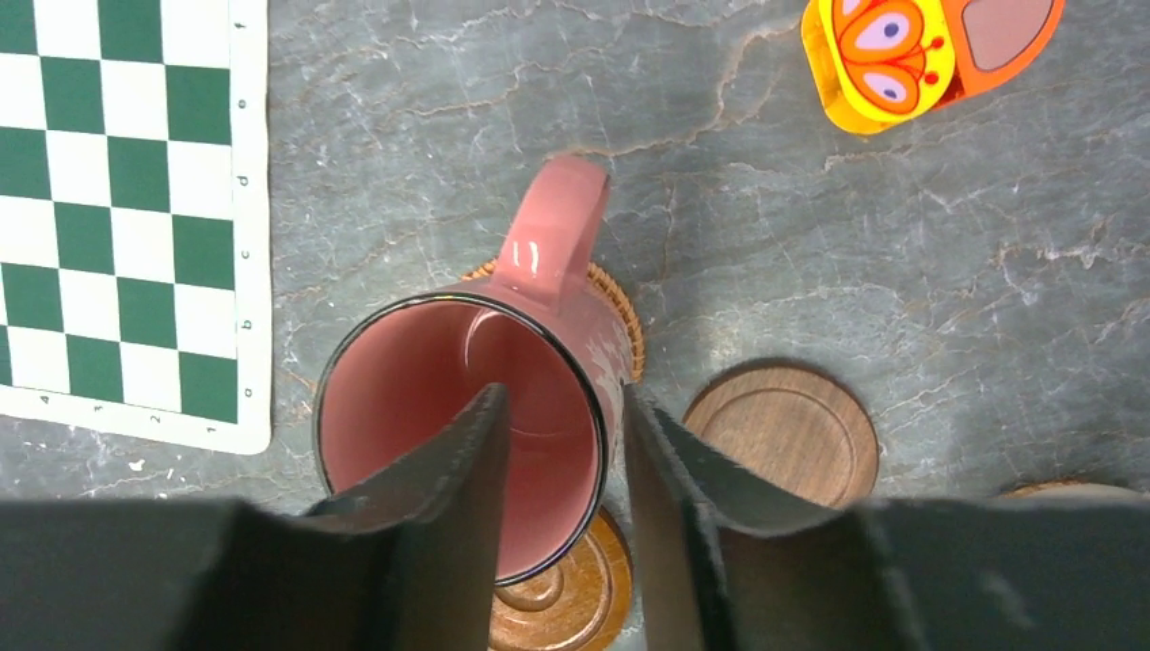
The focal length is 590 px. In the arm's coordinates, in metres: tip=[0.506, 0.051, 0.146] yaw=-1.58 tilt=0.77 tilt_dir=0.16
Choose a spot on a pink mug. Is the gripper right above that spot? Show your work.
Pink mug: pixel (410, 384)
Going straight down, the gripper lands at: (571, 390)
Offset right in the picture ≈ -0.059 m
Offset up in the picture ≈ -0.008 m
Picture right, in the arm's axes = (cos(yaw), sin(yaw)) = (cos(-1.58), sin(-1.58)) = (-0.009, -1.000)
Picture up, in the arm's axes = (-sin(yaw), cos(yaw)) = (1.000, -0.009)
Move = offset right × picture right + offset up × picture up = -0.059 × (-0.009, -1.000) + (-0.008) × (1.000, -0.009) = (-0.007, 0.059) m
Target = tip + move = (0.506, 0.051) + (-0.007, 0.059) = (0.499, 0.110) m
Distance to move = √((-0.007)² + 0.059²) = 0.059 m
Lined up (within 0.02 m)? 0.059 ≥ 0.02, so no
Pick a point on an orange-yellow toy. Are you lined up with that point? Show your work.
Orange-yellow toy: pixel (922, 46)
Going straight down, the gripper lands at: (571, 390)
Offset right in the picture ≈ 0.112 m
Offset up in the picture ≈ 0.108 m
Picture right, in the arm's axes = (cos(yaw), sin(yaw)) = (cos(-1.58), sin(-1.58)) = (-0.009, -1.000)
Picture up, in the arm's axes = (-sin(yaw), cos(yaw)) = (1.000, -0.009)
Move = offset right × picture right + offset up × picture up = 0.112 × (-0.009, -1.000) + 0.108 × (1.000, -0.009) = (0.107, -0.113) m
Target = tip + move = (0.506, 0.051) + (0.107, -0.113) = (0.613, -0.062) m
Distance to move = √(0.107² + (-0.113)²) = 0.156 m
Lined up (within 0.02 m)? 0.156 ≥ 0.02, so no
